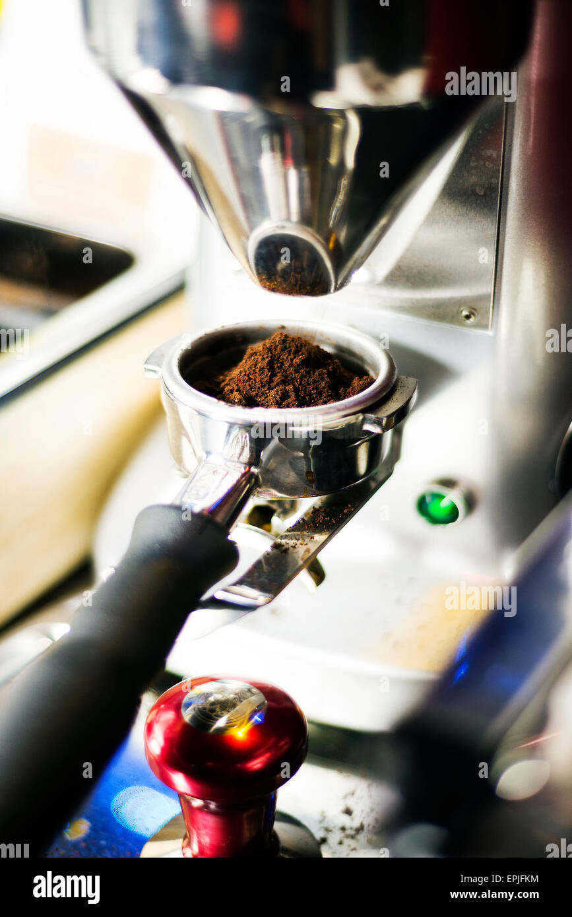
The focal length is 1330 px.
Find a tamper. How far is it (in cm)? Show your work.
Pixel: (227, 768)
Edges: (209, 676), (246, 855)
Apparent size = √((246 − 209)² + (855 − 676)²) = 183 px
True size ≈ 5.5 cm
Distance = focal length × true size ÷ apparent size = 1330 × 5.5 ÷ 183 = 40.0 cm
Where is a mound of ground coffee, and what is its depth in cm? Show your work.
Pixel: (285, 377)
Edges: (193, 382), (371, 377)
Apparent size = √((371 − 193)² + (382 − 377)²) = 178 px
True size ≈ 5.8 cm
Distance = focal length × true size ÷ apparent size = 1330 × 5.8 ÷ 178 = 43.3 cm
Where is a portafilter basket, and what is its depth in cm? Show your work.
Pixel: (275, 431)
Edges: (167, 416), (404, 416)
Apparent size = 404 − 167 = 237 px
True size ≈ 7.4 cm
Distance = focal length × true size ÷ apparent size = 1330 × 7.4 ÷ 237 = 41.5 cm
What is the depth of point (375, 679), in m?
0.457
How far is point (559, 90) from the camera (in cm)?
40.8
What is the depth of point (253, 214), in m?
0.388
